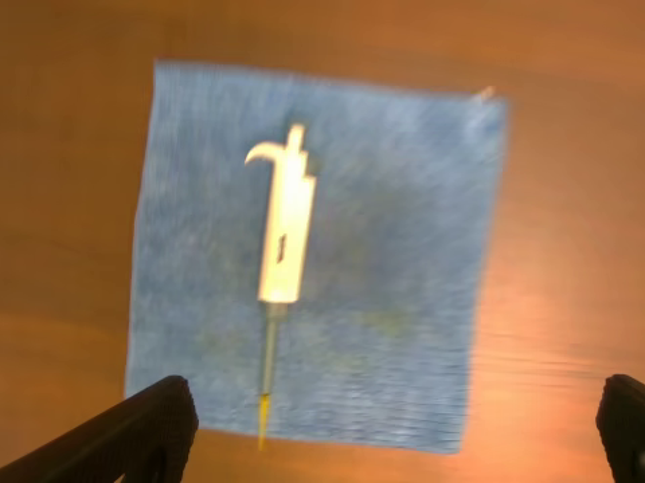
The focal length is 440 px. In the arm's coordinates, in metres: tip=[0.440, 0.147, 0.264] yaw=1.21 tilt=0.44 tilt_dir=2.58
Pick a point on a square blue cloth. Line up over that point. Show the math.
Square blue cloth: pixel (395, 270)
Spot straight below the gripper: (376, 273)
Gap right in the image ≈ 0.016 m
Gap up in the image ≈ 0.003 m
Image right, in the arm's axes = (cos(yaw), sin(yaw)) = (cos(1.21), sin(1.21)) = (0.353, 0.936)
Image up, in the arm's axes = (-sin(yaw), cos(yaw)) = (-0.936, 0.353)
Move = gap right × image right + gap up × image up = 0.016 × (0.353, 0.936) + 0.003 × (-0.936, 0.353) = (0.003, 0.016) m
Target = tip + move = (0.440, 0.147) + (0.003, 0.016) = (0.443, 0.163) m
Length of the move = √(0.003² + 0.016²) = 0.016 m
Lined up before the move (within 0.02 m)? 0.016 < 0.02, so yes
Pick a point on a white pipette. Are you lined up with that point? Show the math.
White pipette: pixel (285, 242)
Spot straight below the gripper: (376, 273)
Gap right in the image ≈ -0.072 m
Gap up in the image ≈ 0.025 m
Image right, in the arm's axes = (cos(yaw), sin(yaw)) = (cos(1.21), sin(1.21)) = (0.353, 0.936)
Image up, in the arm's axes = (-sin(yaw), cos(yaw)) = (-0.936, 0.353)
Move = gap right × image right + gap up × image up = -0.072 × (0.353, 0.936) + 0.025 × (-0.936, 0.353) = (-0.049, -0.059) m
Target = tip + move = (0.440, 0.147) + (-0.049, -0.059) = (0.391, 0.088) m
Length of the move = √((-0.049)² + (-0.059)²) = 0.077 m
Lined up (within 0.02 m)? 0.077 ≥ 0.02, so no
